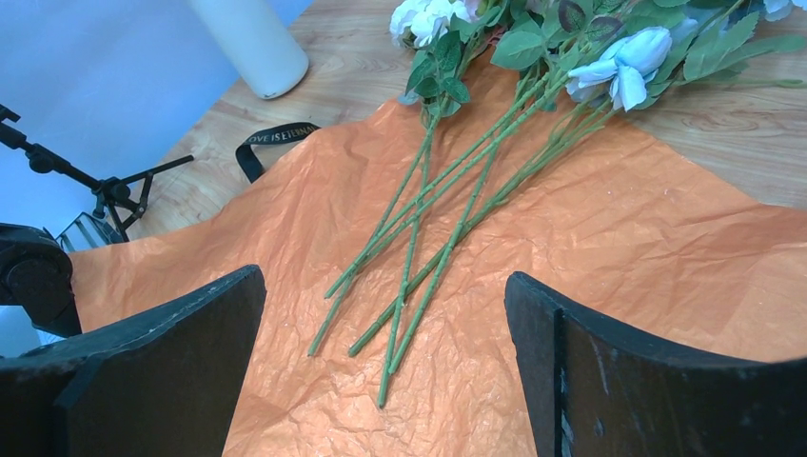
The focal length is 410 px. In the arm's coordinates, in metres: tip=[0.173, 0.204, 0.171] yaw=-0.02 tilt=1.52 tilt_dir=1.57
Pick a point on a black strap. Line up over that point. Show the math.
Black strap: at (276, 140)
Spot straight below the gripper: (486, 385)
Error right in the image ≈ -0.238 m
Error up in the image ≈ 0.337 m
Image right, in the arm's axes = (cos(yaw), sin(yaw)) = (cos(-0.02), sin(-0.02)) = (1.000, -0.020)
Image up, in the arm's axes = (-sin(yaw), cos(yaw)) = (0.020, 1.000)
Move = error right · image right + error up · image up = -0.238 · (1.000, -0.020) + 0.337 · (0.020, 1.000) = (-0.231, 0.342) m
Target = tip + move = (0.173, 0.204) + (-0.231, 0.342) = (-0.058, 0.546) m
Distance to move = √((-0.231)² + 0.342²) = 0.413 m
Lined up already (within 0.02 m)? 0.413 ≥ 0.02, so no
